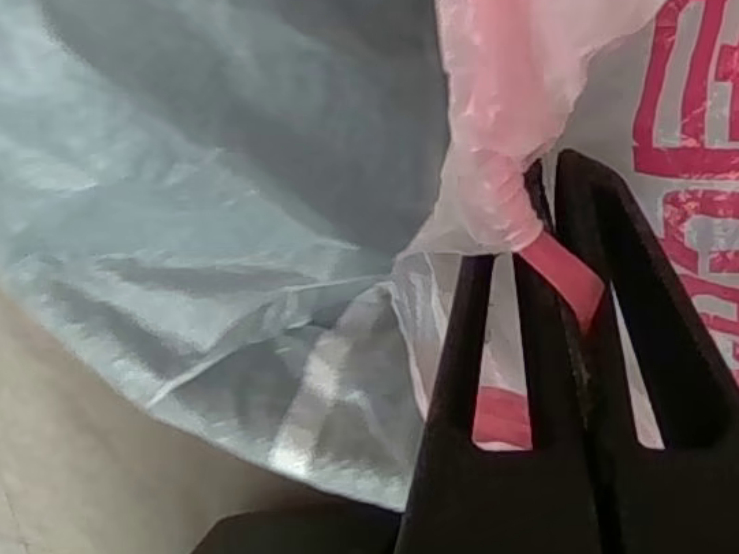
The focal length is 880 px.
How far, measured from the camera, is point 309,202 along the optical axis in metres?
0.213

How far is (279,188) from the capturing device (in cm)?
21.1

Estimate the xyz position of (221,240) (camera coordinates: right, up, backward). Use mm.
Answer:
(-34, 9, -215)

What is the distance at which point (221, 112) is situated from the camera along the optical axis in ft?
0.663

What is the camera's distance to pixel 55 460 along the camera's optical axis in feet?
2.682

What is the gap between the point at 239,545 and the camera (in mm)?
592

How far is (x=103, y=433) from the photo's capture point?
76.5cm

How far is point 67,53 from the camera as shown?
0.188m

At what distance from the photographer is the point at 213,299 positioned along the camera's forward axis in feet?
0.723

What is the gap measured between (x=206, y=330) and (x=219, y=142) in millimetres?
47

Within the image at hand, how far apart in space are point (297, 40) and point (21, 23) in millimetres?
57

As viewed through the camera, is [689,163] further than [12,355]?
No

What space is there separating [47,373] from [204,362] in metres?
0.572

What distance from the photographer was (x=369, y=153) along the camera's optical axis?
0.216 meters

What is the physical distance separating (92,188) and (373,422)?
3.42 inches

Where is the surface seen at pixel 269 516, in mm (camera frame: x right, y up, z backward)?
(-67, -166, -640)

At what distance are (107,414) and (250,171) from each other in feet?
1.935

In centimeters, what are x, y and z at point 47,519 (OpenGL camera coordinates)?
(-29.6, -22.4, -87.8)
